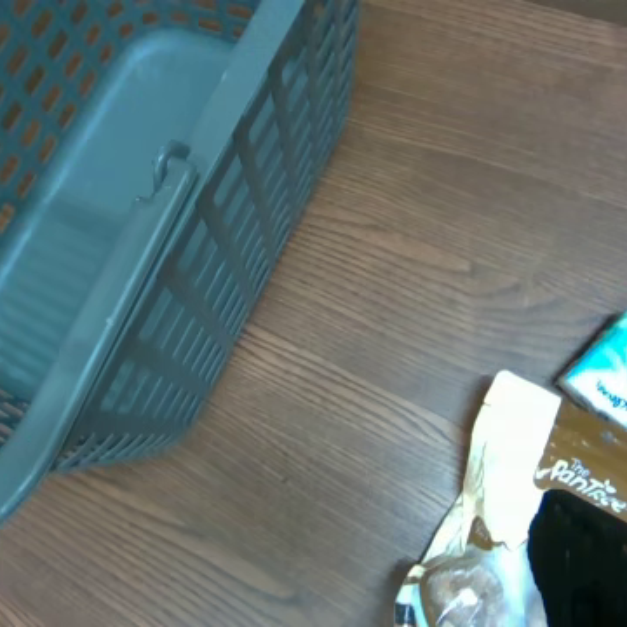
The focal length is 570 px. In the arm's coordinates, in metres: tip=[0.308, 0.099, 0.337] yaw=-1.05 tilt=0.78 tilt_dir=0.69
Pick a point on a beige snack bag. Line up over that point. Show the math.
Beige snack bag: pixel (546, 446)
Going straight down, the gripper lands at: (330, 500)
Gap right in the picture ≈ 0.140 m
Gap up in the picture ≈ 0.033 m
Picture right, in the arm's axes = (cos(yaw), sin(yaw)) = (cos(-1.05), sin(-1.05)) = (0.498, -0.867)
Picture up, in the arm's axes = (-sin(yaw), cos(yaw)) = (0.867, 0.498)
Move = gap right * picture right + gap up * picture up = 0.140 * (0.498, -0.867) + 0.033 * (0.867, 0.498) = (0.098, -0.105) m
Goal = tip + move = (0.308, 0.099) + (0.098, -0.105) = (0.406, -0.006) m
Length of the move = sqrt(0.098^2 + (-0.105)^2) = 0.144 m
Lined up to begin with (within 0.02 m)? 0.144 >= 0.02, so no
